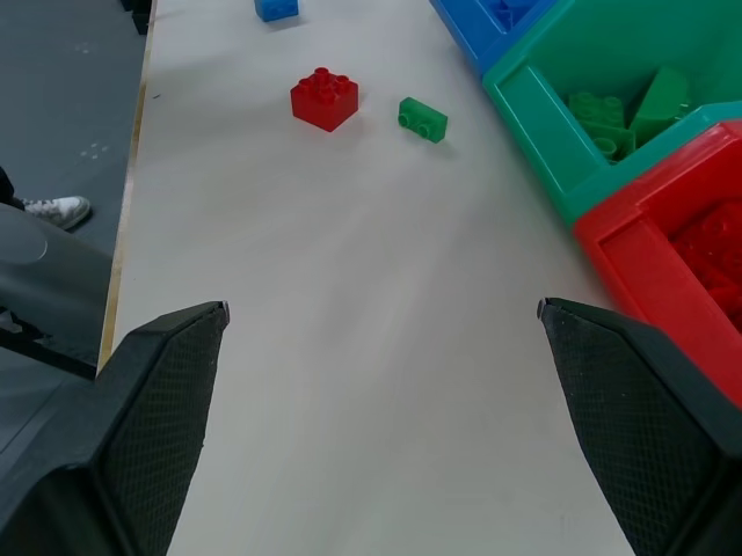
**Question:** Looking at the gripper camera image, is the small green block seen at (x=419, y=116) narrower than 3 centimetres? Return JSON.
**Answer:** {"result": true}

**Question:** Is the red block seen at (x=326, y=97) too wide relative to a 2 centimetres gripper opening? Return JSON.
**Answer:** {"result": true}

